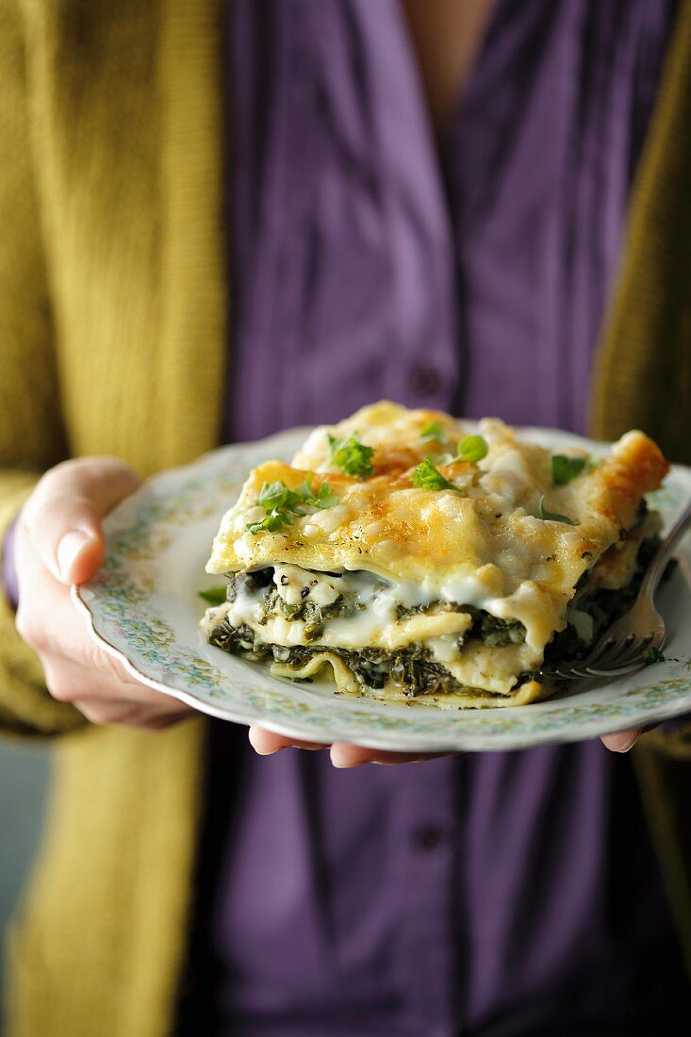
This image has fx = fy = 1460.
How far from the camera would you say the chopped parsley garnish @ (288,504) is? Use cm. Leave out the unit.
46.7
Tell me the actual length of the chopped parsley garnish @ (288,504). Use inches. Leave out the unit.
1.1
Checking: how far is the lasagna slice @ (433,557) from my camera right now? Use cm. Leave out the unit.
44.6
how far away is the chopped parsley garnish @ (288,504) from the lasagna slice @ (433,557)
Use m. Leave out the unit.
0.052
